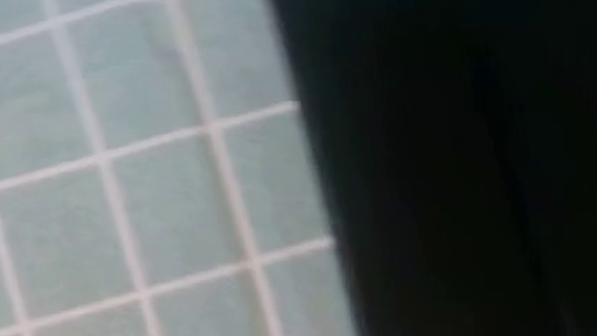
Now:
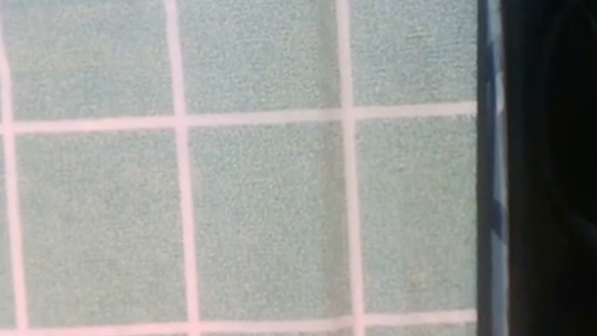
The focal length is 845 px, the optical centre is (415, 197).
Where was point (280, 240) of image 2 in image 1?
[186, 219]
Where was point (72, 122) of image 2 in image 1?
[27, 176]
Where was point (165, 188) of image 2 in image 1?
[101, 204]
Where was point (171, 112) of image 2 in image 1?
[93, 153]
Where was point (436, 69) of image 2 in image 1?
[261, 84]
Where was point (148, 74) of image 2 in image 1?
[72, 133]
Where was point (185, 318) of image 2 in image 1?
[135, 289]
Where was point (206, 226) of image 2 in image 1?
[134, 223]
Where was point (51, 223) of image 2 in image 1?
[28, 248]
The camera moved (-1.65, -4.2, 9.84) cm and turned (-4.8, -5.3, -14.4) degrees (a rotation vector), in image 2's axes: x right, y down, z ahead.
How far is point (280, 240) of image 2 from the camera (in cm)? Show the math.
Same point in image 1: (186, 219)
Lens distortion: small
Without the rotation = (186, 219) rotated by (4.8, 5.3, 14.4) degrees = (277, 102)
Disparity in y = 102 - 240 = -138 px
Pixels from centre = 102 - 197 = -95 px
Depth = (focal length * move down - pixels from centre * move ahead) / disparity = (845 * (-4.2) - (-95) * 9.84) / (-138) = (-3549 - (-934.8)) / (-138) = -2614.2 / (-138) = 18.9 cm
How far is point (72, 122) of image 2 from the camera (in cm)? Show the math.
Same point in image 1: (27, 176)
Lens distortion: small
Without the rotation = (27, 176) rotated by (4.8, 5.3, 14.4) degrees = (139, 24)
Disparity in y = 24 - 122 = -98 px
Pixels from centre = 24 - 197 = -173 px
Depth = (focal length * move down - pixels from centre * move ahead) / disparity = (845 * (-4.2) - (-173) * 9.84) / (-98) = (-3549 - (-1702.32)) / (-98) = -1846.68 / (-98) = 18.8 cm
